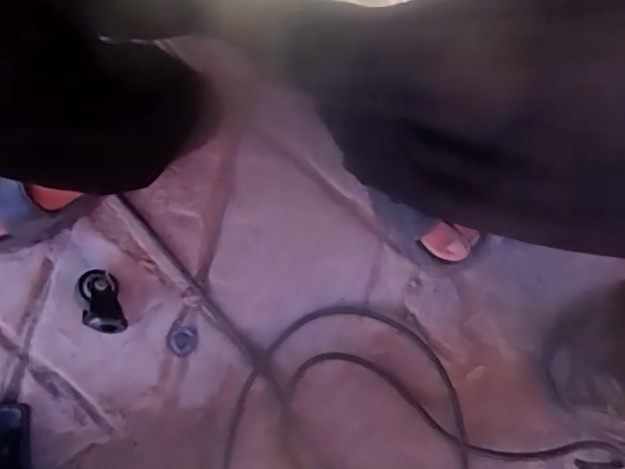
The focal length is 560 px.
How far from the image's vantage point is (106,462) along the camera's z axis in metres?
0.520

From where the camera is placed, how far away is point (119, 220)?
58.0 centimetres

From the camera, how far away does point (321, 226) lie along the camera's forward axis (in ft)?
1.987

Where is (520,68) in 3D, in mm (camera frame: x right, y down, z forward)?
(122, -98, 329)

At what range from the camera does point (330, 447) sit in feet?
1.717

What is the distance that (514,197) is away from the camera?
0.343 metres

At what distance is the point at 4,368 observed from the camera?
541 mm

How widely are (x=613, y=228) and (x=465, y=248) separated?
26.5cm

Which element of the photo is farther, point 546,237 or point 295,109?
point 295,109

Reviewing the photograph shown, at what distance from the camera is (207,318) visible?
56.5 cm

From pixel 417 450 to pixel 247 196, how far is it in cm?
30.6

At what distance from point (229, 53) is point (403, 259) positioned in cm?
29.4

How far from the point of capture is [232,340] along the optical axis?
55.9 centimetres

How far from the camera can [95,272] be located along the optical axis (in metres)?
0.545

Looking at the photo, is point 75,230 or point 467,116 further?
point 75,230

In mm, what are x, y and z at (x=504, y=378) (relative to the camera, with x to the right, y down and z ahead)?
(189, 141, 550)

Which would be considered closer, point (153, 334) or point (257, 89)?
point (153, 334)

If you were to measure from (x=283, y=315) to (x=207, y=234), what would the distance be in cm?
11.6

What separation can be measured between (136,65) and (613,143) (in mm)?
397

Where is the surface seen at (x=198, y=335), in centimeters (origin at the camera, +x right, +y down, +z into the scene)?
(-11.4, 10.1, 56.0)

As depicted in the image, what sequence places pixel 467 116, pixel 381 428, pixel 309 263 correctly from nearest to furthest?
pixel 467 116
pixel 381 428
pixel 309 263

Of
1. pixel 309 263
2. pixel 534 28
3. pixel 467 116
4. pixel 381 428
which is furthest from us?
pixel 309 263

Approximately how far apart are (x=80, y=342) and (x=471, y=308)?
1.292 ft
